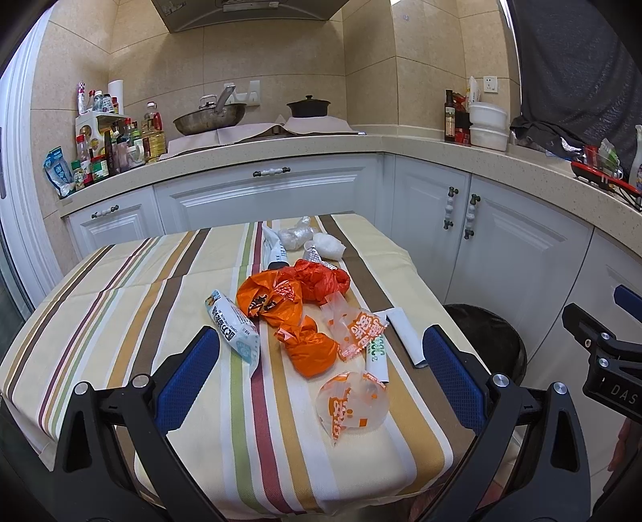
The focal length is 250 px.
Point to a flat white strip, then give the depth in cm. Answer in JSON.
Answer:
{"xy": [406, 335], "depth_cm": 23.4}

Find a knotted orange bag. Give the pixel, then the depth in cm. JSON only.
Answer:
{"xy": [309, 348], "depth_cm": 19.5}

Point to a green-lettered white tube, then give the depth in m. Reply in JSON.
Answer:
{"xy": [377, 353], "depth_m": 0.211}

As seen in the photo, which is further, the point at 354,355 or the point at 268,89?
the point at 268,89

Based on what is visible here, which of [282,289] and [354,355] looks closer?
[354,355]

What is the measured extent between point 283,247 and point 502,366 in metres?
0.53

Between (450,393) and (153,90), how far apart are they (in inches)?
58.79

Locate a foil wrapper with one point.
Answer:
(315, 255)

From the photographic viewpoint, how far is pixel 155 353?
219mm

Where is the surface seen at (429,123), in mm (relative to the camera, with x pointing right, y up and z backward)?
(475, 601, -901)

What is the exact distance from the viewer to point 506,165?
1.238 feet

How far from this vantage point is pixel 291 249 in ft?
1.35

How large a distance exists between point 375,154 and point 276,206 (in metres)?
0.40

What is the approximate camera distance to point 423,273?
790mm

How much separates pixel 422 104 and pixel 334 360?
3.525 ft

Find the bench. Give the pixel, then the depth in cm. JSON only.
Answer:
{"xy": [120, 304], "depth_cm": 29.0}

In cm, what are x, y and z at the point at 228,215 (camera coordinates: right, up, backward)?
(-30.1, 14.4, -75.2)

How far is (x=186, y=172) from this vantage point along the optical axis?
2.070ft

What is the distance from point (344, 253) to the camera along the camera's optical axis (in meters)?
0.41

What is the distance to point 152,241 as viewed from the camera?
506 mm

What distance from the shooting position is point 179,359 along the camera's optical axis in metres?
0.08

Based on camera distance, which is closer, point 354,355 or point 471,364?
point 471,364
